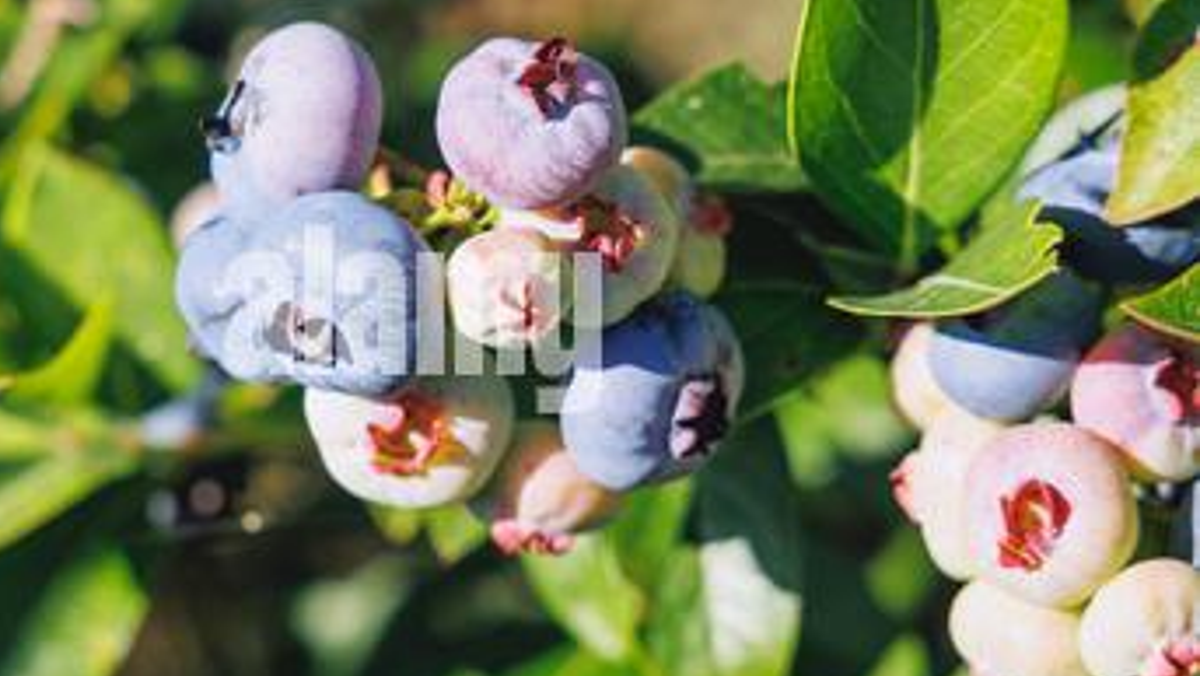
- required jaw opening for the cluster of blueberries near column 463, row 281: 4 cm
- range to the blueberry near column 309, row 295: 21 cm
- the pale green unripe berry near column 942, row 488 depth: 23 cm
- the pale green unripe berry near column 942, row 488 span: 1 cm
